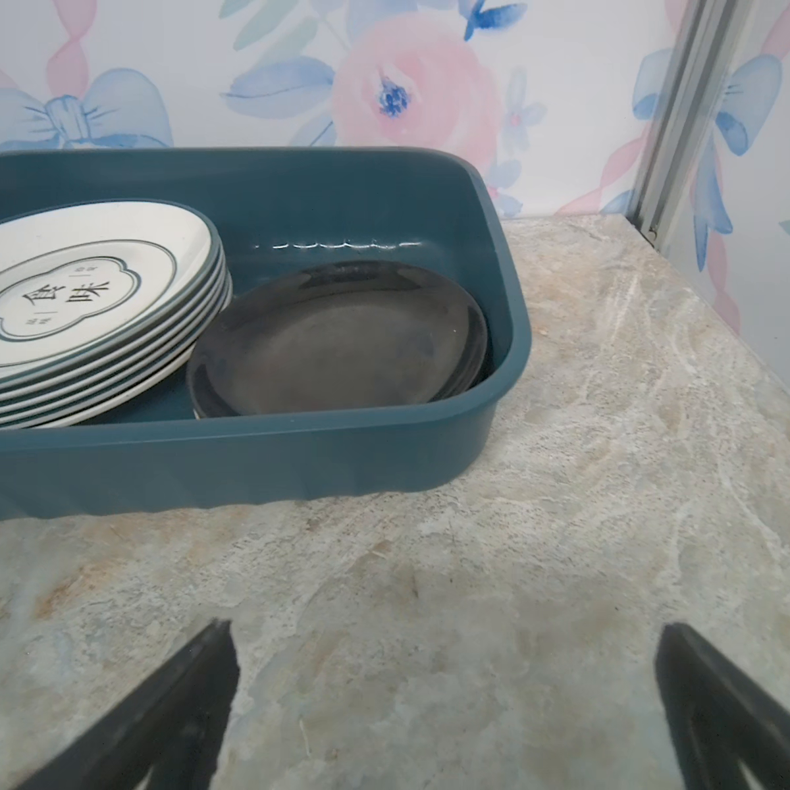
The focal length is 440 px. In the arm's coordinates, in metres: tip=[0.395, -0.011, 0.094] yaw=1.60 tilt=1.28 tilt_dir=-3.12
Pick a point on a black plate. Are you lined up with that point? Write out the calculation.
Black plate: pixel (359, 333)
Where the gripper would land, going straight down: (437, 740)
Error right in the picture ≈ -0.045 m
Error up in the picture ≈ 0.170 m
Picture right, in the arm's axes = (cos(yaw), sin(yaw)) = (cos(1.60), sin(1.60)) = (-0.029, 1.000)
Picture up, in the arm's axes = (-sin(yaw), cos(yaw)) = (-1.000, -0.029)
Move = error right × picture right + error up × picture up = -0.045 × (-0.029, 1.000) + 0.170 × (-1.000, -0.029) = (-0.169, -0.050) m
New position = tip + move = (0.395, -0.011) + (-0.169, -0.050) = (0.226, -0.061) m
Length of the move = √((-0.169)² + (-0.050)²) = 0.176 m
Lined up (within 0.02 m)? 0.176 ≥ 0.02, so no
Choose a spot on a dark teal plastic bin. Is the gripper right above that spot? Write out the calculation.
Dark teal plastic bin: pixel (302, 207)
Where the gripper would land, going straight down: (437, 740)
Error right in the picture ≈ -0.101 m
Error up in the picture ≈ 0.298 m
Picture right, in the arm's axes = (cos(yaw), sin(yaw)) = (cos(1.60), sin(1.60)) = (-0.029, 1.000)
Picture up, in the arm's axes = (-sin(yaw), cos(yaw)) = (-1.000, -0.029)
Move = error right × picture right + error up × picture up = -0.101 × (-0.029, 1.000) + 0.298 × (-1.000, -0.029) = (-0.295, -0.110) m
New position = tip + move = (0.395, -0.011) + (-0.295, -0.110) = (0.100, -0.121) m
Length of the move = √((-0.295)² + (-0.110)²) = 0.315 m
Lined up (within 0.02 m)? 0.315 ≥ 0.02, so no
